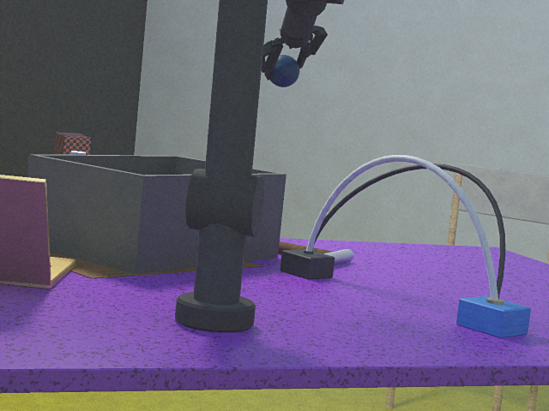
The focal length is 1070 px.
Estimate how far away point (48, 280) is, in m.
1.636
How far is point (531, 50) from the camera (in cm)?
505.7
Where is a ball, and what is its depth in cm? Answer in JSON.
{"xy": [285, 71], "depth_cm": 184.8}
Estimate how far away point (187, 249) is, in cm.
193.1
